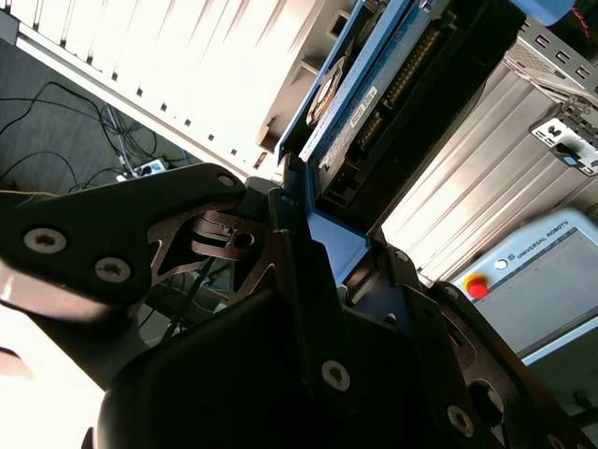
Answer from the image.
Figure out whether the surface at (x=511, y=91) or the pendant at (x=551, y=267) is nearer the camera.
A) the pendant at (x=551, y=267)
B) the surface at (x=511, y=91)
B
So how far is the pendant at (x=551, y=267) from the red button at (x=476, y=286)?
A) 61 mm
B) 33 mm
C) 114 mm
C
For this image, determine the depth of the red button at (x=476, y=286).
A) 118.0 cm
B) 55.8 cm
B
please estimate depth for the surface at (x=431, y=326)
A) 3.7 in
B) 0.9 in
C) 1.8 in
A
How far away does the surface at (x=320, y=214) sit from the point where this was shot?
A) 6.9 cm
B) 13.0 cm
B
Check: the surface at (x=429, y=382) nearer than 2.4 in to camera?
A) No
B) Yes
A
